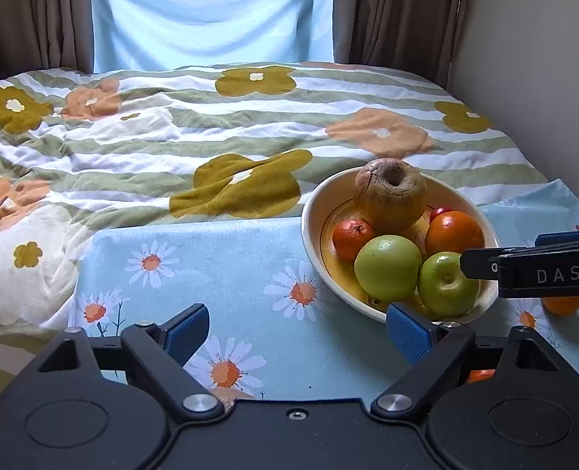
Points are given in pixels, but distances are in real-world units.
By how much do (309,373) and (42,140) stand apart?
97.7cm

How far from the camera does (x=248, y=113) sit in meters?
0.85

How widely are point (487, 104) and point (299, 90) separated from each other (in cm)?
77.4

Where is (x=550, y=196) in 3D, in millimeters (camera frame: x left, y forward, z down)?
(-421, 405, -62)

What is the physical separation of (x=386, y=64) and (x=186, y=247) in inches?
54.96

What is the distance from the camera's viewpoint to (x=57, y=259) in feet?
1.65

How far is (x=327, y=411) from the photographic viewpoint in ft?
0.20

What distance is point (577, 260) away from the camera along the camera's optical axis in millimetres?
99

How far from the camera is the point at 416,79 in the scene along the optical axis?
1179 millimetres

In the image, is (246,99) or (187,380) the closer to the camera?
(187,380)

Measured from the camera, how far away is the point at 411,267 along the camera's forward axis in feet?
0.78

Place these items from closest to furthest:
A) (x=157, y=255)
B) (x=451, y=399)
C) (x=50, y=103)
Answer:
(x=451, y=399)
(x=157, y=255)
(x=50, y=103)

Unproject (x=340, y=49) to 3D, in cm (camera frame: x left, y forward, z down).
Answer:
(-22.8, 130.2, -83.6)

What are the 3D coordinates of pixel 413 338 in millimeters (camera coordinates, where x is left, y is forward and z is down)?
(-46, 114, 39)

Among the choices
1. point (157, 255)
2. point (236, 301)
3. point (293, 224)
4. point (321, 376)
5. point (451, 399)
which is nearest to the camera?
point (451, 399)

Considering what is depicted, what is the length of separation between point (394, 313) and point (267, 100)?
888 mm

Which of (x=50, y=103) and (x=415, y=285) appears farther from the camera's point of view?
(x=50, y=103)

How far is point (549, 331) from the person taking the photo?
0.24 meters

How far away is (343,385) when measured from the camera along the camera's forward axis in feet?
0.73

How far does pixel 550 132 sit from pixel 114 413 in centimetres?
121.1

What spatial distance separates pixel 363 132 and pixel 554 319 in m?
0.66

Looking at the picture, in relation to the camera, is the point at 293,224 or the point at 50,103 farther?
the point at 50,103

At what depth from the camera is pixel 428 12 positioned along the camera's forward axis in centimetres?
111.2
